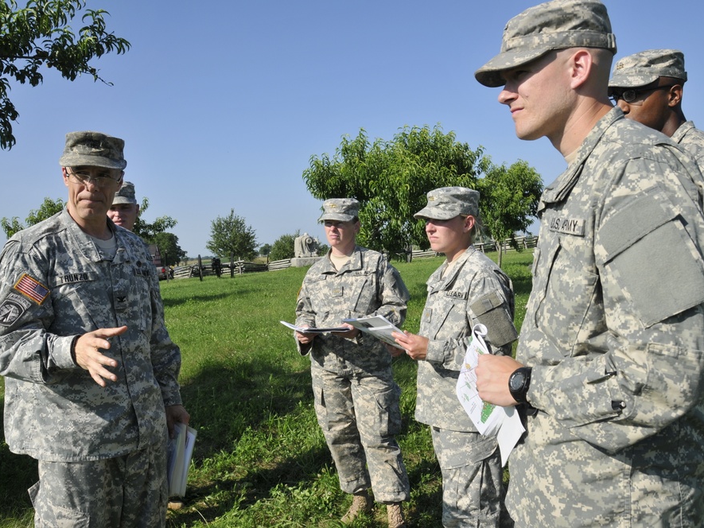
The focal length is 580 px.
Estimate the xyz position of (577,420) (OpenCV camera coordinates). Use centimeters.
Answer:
(55, 38, 140)

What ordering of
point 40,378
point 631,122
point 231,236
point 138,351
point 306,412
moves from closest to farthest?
point 631,122 → point 40,378 → point 138,351 → point 306,412 → point 231,236

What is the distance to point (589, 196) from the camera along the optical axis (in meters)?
1.45

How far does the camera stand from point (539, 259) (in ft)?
5.39

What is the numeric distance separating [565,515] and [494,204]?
1758 centimetres

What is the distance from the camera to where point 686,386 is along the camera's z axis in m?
1.25

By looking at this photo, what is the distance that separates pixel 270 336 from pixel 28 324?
7.00 metres

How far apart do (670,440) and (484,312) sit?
5.58ft

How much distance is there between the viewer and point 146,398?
2.70m

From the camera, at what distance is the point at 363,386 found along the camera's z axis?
400 centimetres

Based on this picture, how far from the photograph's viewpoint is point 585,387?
1380 mm

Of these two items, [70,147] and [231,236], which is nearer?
[70,147]

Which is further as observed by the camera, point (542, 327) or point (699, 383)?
point (542, 327)

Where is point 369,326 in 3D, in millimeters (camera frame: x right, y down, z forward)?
(101, 360, 3327)

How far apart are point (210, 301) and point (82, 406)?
12.5 meters

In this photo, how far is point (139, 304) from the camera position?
281 centimetres

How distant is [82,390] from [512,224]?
65.4 ft

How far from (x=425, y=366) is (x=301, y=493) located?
5.14 ft

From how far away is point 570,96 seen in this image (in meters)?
1.59

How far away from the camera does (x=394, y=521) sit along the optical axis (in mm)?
3801

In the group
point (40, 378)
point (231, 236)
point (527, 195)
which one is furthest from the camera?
point (231, 236)

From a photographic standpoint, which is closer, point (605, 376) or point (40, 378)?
point (605, 376)

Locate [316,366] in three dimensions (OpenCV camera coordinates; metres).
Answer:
(-0.25, 0.74, 4.18)
